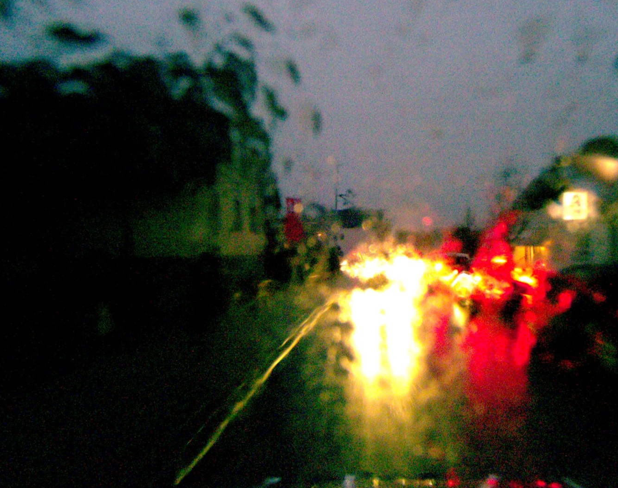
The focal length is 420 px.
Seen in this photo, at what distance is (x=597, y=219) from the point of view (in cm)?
1841

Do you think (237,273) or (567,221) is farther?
(567,221)

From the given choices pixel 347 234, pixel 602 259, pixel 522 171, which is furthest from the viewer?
pixel 347 234

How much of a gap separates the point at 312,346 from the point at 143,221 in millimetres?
7185

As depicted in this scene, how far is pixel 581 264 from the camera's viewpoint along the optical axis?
67.1ft

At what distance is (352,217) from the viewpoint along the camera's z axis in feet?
220

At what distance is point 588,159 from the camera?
141ft

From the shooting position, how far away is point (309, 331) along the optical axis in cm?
957

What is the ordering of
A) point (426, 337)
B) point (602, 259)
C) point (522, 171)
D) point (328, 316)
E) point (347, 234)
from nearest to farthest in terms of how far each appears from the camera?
1. point (426, 337)
2. point (328, 316)
3. point (602, 259)
4. point (522, 171)
5. point (347, 234)

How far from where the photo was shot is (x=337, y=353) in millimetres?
7503

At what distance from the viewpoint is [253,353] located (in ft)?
23.9

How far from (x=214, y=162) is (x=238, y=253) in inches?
179

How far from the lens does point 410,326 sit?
992 centimetres

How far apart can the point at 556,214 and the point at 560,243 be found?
1741 mm

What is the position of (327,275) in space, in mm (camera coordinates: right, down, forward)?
(1195, 2083, 27743)

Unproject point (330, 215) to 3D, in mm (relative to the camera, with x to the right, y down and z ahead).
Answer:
(3577, -4543, 69255)

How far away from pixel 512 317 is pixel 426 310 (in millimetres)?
2484

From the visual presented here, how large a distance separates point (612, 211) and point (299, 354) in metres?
16.7

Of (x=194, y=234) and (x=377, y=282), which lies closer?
(x=194, y=234)

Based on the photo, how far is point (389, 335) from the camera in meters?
8.67

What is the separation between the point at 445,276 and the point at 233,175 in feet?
34.0

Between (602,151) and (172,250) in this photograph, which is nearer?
(172,250)

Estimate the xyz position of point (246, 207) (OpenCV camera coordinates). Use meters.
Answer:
(-2.50, -1.44, 17.38)
